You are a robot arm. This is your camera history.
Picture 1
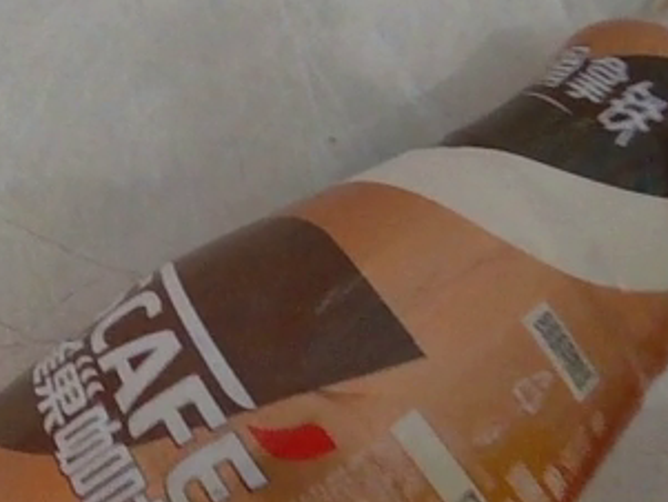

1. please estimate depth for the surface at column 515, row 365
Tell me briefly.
Depth: 0.092 m.
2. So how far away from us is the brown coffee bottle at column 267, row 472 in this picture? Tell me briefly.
Approximately 0.084 m.
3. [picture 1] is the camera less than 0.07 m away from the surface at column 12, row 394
no
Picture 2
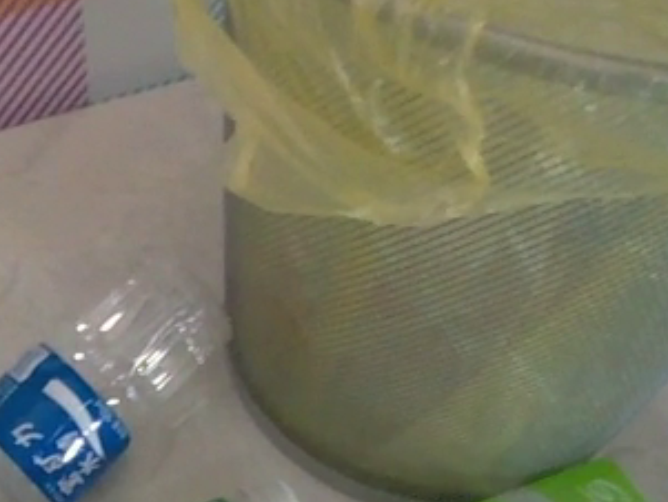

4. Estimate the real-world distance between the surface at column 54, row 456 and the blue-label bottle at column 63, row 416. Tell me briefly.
I'd say 0.017 m.
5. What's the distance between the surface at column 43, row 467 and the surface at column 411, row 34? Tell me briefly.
It comes to 0.252 m.
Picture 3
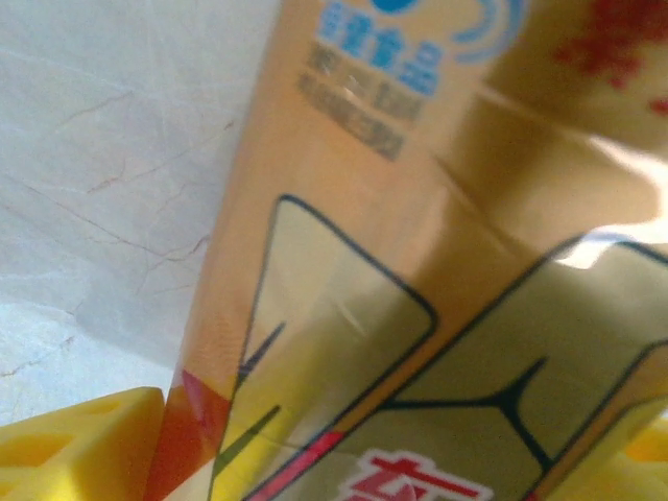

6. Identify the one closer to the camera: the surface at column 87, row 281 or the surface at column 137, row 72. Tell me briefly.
The surface at column 137, row 72, I think.
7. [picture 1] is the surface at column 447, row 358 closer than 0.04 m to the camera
no
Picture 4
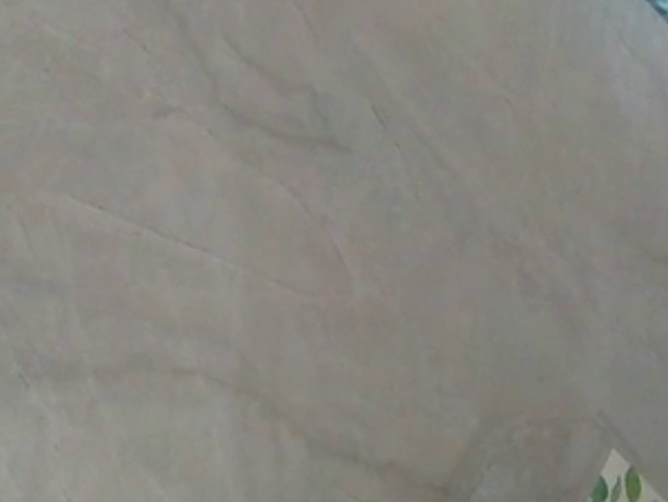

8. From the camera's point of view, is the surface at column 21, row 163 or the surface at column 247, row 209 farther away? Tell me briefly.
Probably the surface at column 247, row 209.
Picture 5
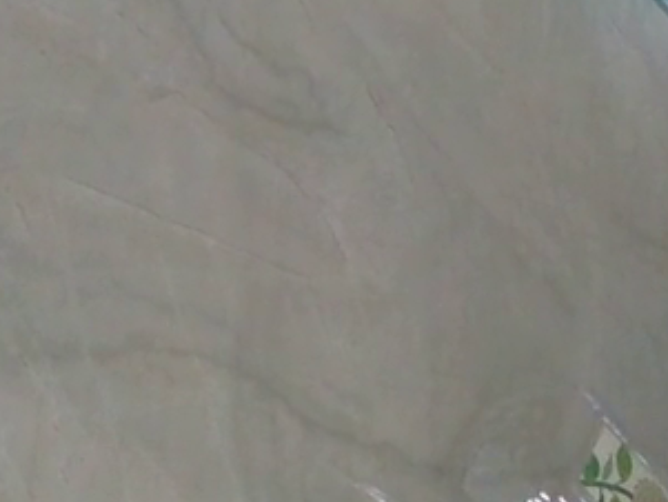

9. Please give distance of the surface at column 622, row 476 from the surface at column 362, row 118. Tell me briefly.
I get 0.171 m.
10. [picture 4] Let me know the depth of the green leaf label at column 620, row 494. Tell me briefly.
Looks like 0.323 m.
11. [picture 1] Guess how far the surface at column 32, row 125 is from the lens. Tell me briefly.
Approximately 0.126 m.
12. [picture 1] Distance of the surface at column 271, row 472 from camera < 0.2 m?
yes
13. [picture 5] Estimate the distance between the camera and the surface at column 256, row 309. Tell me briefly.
Somewhere near 0.326 m.
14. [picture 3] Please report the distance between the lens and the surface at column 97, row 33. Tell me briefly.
Depth: 0.086 m.
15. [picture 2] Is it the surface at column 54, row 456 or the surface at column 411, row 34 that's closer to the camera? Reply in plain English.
The surface at column 411, row 34, by the look of it.
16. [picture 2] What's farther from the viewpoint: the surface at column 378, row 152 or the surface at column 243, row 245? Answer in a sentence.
The surface at column 243, row 245 is the more distant one.
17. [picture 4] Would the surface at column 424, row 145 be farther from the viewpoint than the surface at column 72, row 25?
yes
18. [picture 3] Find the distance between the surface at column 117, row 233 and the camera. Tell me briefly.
The surface at column 117, row 233 sits about 0.113 m away.
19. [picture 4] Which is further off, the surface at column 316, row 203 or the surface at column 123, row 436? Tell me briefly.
It's the surface at column 316, row 203.
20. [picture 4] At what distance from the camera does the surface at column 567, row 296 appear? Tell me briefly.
It's about 0.426 m away.
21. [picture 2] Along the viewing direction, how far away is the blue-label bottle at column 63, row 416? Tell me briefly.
I'd estimate 0.368 m.
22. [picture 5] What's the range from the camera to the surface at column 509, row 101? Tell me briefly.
It's roughly 0.440 m from the lens.
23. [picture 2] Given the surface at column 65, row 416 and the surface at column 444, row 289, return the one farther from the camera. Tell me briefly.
Probably the surface at column 65, row 416.
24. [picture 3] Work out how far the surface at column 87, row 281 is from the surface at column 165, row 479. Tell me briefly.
Estimated: 0.070 m.
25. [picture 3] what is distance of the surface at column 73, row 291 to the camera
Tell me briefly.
It's roughly 0.128 m from the lens.
